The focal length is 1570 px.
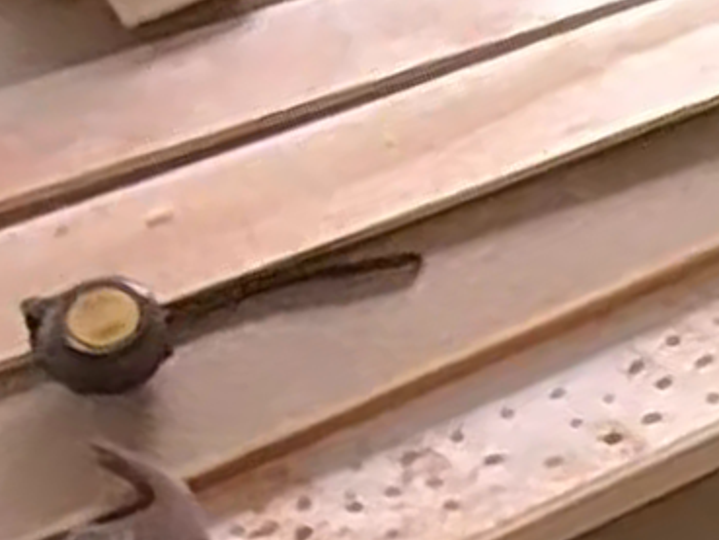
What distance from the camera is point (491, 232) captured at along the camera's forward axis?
0.875 m

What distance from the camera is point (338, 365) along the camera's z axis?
0.819 metres

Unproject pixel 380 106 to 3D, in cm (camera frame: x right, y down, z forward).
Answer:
(1.4, -9.5, 94.2)

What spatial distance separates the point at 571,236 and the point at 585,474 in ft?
0.517

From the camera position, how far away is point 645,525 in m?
0.741

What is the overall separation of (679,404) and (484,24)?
0.994ft

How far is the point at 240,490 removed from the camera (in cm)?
75.8

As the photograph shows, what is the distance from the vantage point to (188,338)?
2.768ft

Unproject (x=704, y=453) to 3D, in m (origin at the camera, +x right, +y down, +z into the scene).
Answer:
(0.170, 0.090, 0.761)

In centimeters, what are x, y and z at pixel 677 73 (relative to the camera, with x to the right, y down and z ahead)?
(18.8, -11.6, 92.7)

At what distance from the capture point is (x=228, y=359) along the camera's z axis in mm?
837

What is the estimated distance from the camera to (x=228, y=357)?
837mm

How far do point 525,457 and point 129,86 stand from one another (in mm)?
363

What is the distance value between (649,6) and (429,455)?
34.6cm

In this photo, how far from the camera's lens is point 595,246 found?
2.784 feet

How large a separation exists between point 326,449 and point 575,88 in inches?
11.30

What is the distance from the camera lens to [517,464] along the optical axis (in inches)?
30.05
